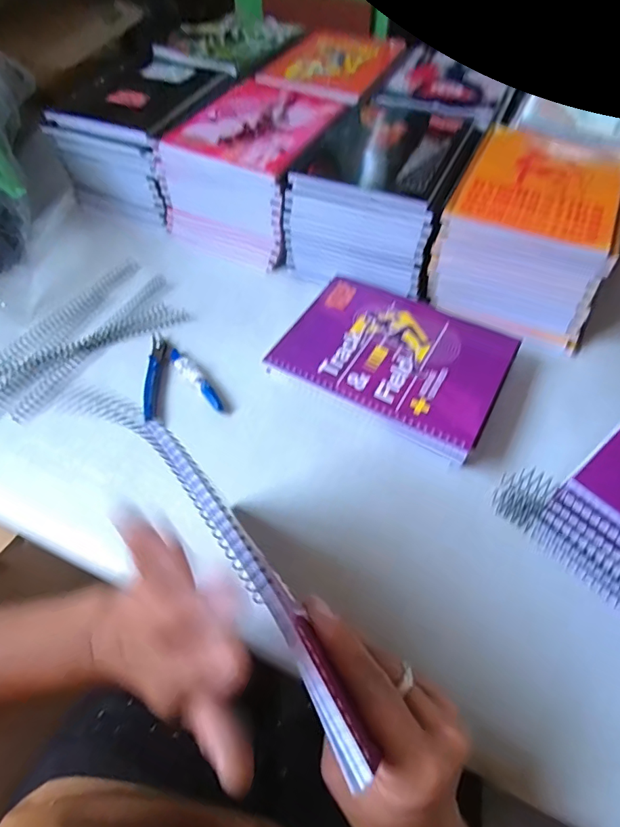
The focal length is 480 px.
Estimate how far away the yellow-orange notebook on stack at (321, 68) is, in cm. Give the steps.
Edge pixels: (255, 79), (405, 46)
Actual size ~ 21.1 cm
Size in the image = sqrt((405 - 255)**2 + (79 - 46)**2) = 154 px
Depth = focal length * actual size / size in the image = 480 * 21.1 / 154 = 65.8 cm
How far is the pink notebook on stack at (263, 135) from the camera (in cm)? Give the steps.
Edge pixels: (161, 157), (344, 107)
Actual size ~ 22.0 cm
Size in the image = sqrt((344 - 161)**2 + (157 - 107)**2) = 190 px
Depth = focal length * actual size / size in the image = 480 * 22.0 / 190 = 55.6 cm
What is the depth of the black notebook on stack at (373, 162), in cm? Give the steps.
Edge pixels: (289, 185), (479, 133)
Actual size ~ 21.9 cm
Size in the image = sqrt((479 - 289)**2 + (185 - 133)**2) = 197 px
Depth = focal length * actual size / size in the image = 480 * 21.9 / 197 = 53.4 cm
